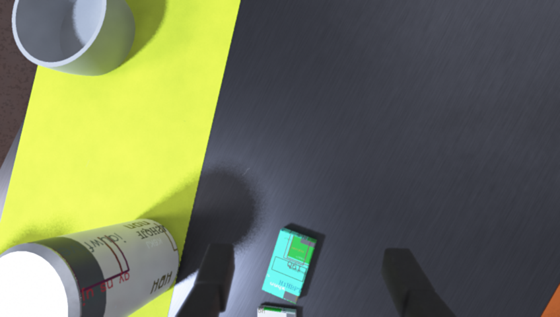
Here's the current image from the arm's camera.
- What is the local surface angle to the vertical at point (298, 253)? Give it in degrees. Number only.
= 90
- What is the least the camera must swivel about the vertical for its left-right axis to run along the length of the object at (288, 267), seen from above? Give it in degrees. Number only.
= 72
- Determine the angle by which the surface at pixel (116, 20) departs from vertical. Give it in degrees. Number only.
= 5
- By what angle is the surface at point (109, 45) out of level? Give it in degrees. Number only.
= 84
